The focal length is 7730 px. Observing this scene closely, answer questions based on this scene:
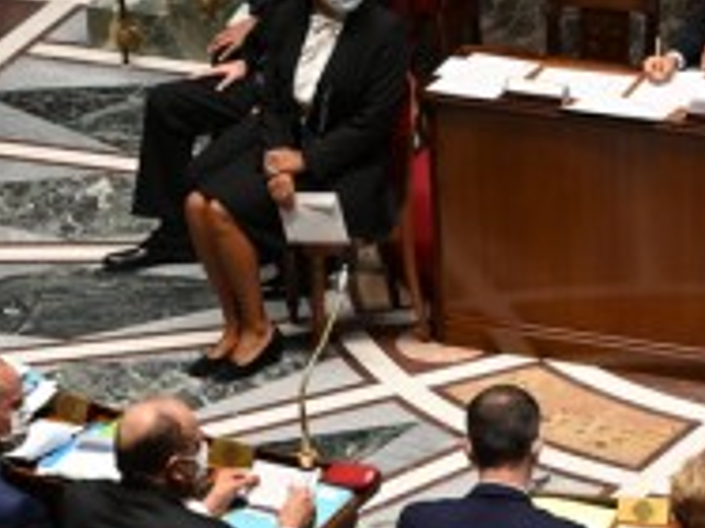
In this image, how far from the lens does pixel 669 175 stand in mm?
22177

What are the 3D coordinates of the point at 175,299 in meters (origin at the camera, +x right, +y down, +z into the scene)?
(-0.54, 0.11, 23.70)

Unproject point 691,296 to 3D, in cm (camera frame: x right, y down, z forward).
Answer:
(98, 9, 2240)

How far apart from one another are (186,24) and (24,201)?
6.91 feet

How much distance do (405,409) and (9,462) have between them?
3.68m

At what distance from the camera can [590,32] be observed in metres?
24.1

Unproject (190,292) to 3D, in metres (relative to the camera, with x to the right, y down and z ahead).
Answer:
(-0.50, 0.09, 23.77)

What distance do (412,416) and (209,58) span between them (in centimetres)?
503

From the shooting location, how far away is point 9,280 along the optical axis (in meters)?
24.0

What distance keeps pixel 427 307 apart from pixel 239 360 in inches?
30.4

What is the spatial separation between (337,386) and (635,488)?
5.42 feet

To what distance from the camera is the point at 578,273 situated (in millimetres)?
22666

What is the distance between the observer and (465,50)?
912 inches

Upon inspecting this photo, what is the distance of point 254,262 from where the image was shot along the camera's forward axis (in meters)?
22.7

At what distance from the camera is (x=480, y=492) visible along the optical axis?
55.8 ft

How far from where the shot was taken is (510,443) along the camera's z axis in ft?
55.6

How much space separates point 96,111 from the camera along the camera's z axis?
26442 mm
